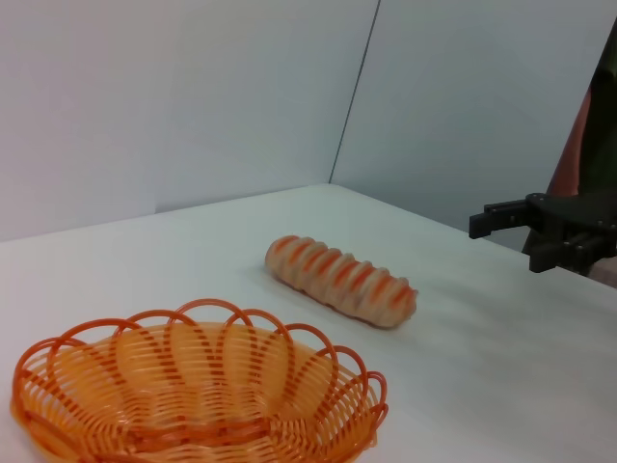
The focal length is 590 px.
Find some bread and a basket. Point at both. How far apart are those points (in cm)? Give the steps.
Bread: at (342, 280), depth ~ 49.3 cm
Basket: at (194, 399), depth ~ 32.4 cm
Gap in the image plane ~ 10.7 cm
Depth gap = 49.3 - 32.4 = 16.9 cm
Distance = sqrt(gap in the image plane**2 + depth gap**2) = sqrt(10.7**2 + 16.9**2) = 20.0 cm
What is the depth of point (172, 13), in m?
0.532
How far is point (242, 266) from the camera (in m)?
0.541
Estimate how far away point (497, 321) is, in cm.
55.9
